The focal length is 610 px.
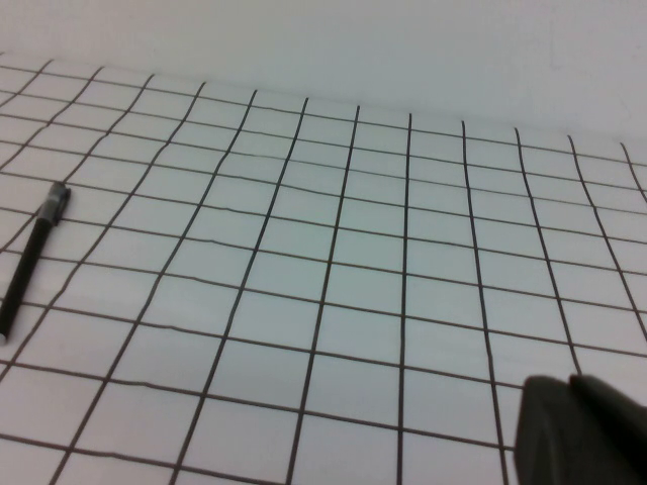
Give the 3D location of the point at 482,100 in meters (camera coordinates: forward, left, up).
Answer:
(0.631, -0.165, 0.159)

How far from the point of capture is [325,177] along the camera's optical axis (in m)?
0.536

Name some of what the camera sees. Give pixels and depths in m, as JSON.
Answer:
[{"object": "pen", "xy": [30, 265], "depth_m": 0.405}]

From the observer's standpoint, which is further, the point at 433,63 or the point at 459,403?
the point at 433,63

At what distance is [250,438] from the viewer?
327 mm

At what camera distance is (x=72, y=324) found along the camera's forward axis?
1.224ft

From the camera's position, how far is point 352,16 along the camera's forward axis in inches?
23.15

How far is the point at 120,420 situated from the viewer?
0.326m

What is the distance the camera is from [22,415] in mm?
321

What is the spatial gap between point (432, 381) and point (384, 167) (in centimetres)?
24.6

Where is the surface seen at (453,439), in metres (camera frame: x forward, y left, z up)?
(0.341, -0.073, -0.101)

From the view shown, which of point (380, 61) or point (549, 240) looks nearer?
point (549, 240)

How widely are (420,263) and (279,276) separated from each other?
0.108 m

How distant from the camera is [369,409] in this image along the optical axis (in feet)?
1.149

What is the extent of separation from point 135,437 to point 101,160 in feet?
0.918

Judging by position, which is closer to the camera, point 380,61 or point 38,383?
point 38,383

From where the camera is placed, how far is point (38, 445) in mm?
309

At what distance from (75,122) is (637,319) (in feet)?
1.622
